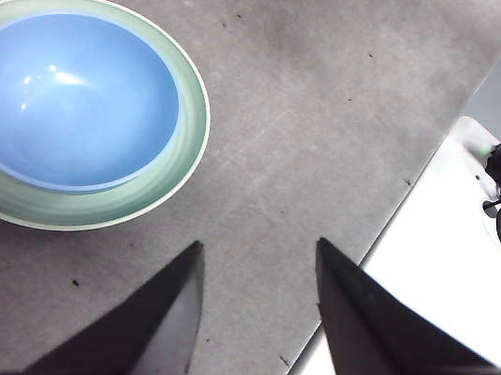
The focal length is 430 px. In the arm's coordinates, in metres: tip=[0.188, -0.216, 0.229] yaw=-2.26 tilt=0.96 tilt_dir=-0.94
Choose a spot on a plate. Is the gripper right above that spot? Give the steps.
Plate: at (189, 125)
Where the gripper would land: (163, 348)
Offset right in the image ≈ -0.003 m
Offset up in the image ≈ 0.158 m
Image right, in the arm's axes = (cos(yaw), sin(yaw)) = (cos(-2.26), sin(-2.26)) = (-0.636, -0.772)
Image up, in the arm's axes = (-sin(yaw), cos(yaw)) = (0.772, -0.636)
Move = offset right · image right + offset up · image up = -0.003 · (-0.636, -0.772) + 0.158 · (0.772, -0.636) = (0.124, -0.098) m
Target = tip + move = (0.188, -0.216) + (0.124, -0.098) = (0.312, -0.314) m
Length of the move = √(0.124² + (-0.098)²) = 0.158 m
Lined up (within 0.02 m)? 0.158 ≥ 0.02, so no
